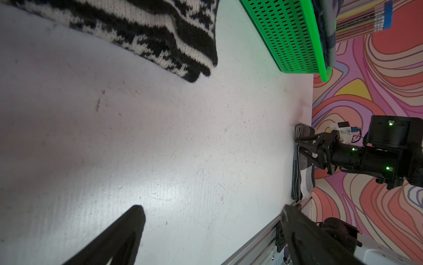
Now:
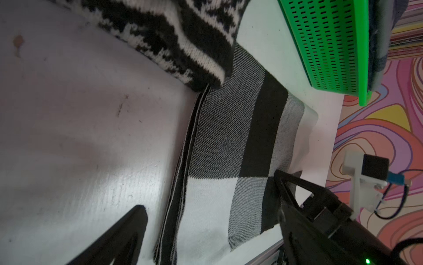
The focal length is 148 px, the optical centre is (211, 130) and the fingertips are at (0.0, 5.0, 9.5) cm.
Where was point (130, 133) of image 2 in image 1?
[111, 127]
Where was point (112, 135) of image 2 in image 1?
[93, 129]
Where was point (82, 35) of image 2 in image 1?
[51, 37]
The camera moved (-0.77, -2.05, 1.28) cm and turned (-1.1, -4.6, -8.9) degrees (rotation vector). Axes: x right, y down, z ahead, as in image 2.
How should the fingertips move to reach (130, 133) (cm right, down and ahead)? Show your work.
Same point in image 1: (111, 127)
Lens distortion: small
Without the rotation = (111, 127) rotated by (1.1, 4.6, 8.9) degrees = (129, 111)
Disparity in y = 111 - 133 = -22 px
Pixels from centre = 111 - 130 = -19 px
Depth = (focal length × move down - pixels from centre × move ahead) / disparity = (148 × (-2.05) - (-19) × 1.28) / (-22) = (-303.4 - (-24.32)) / (-22) = -279.08 / (-22) = 12.7 cm
Right of the camera = (x - centre x) × depth / focal length = (130 - 211) × 12.7 / 148 = -7.0 cm
Down from the camera = (y - centre y) × depth / focal length = (133 - 130) × 12.7 / 148 = 0.3 cm
From the fingertips = (right, down, depth) - fingertips = (-7.0, 0.3, 12.7) - (0.0, 5.0, 9.5) = (-7.0, -4.7, 3.2) cm
Would the fingertips close on that exact spot? no
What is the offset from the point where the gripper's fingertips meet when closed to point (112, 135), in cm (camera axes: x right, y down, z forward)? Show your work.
Same point in image 1: (93, 129)
Lens distortion: small
Without the rotation = (93, 129) rotated by (1.1, 4.6, 8.9) degrees = (113, 110)
Disparity in y = 110 - 135 = -25 px
Pixels from centre = 110 - 130 = -20 px
Depth = (focal length × move down - pixels from centre × move ahead) / disparity = (148 × (-2.05) - (-20) × 1.28) / (-25) = (-303.4 - (-25.6)) / (-25) = -277.8 / (-25) = 11.1 cm
Right of the camera = (x - centre x) × depth / focal length = (112 - 211) × 11.1 / 148 = -7.4 cm
Down from the camera = (y - centre y) × depth / focal length = (135 - 130) × 11.1 / 148 = 0.4 cm
From the fingertips = (right, down, depth) - fingertips = (-7.4, 0.4, 11.1) - (0.0, 5.0, 9.5) = (-7.4, -4.6, 1.6) cm
Would the fingertips close on that exact spot? no
